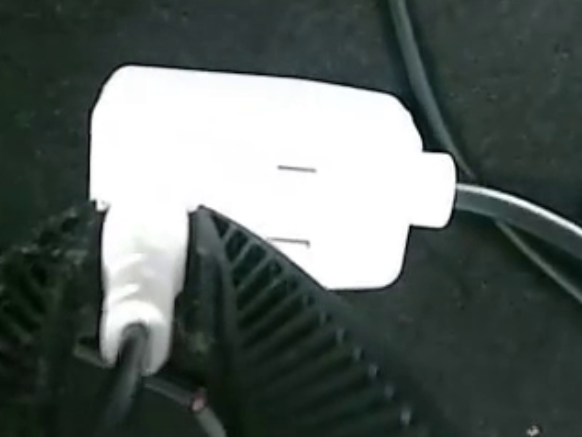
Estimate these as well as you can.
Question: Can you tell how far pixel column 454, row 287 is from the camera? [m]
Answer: 0.152 meters

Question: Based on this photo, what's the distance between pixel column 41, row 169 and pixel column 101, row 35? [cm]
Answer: 2.6 centimeters

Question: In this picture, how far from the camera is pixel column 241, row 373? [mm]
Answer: 99 millimeters

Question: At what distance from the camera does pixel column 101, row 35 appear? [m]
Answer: 0.125 meters

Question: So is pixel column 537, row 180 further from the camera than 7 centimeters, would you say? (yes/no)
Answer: yes

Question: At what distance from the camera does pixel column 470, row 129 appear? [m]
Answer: 0.138 meters

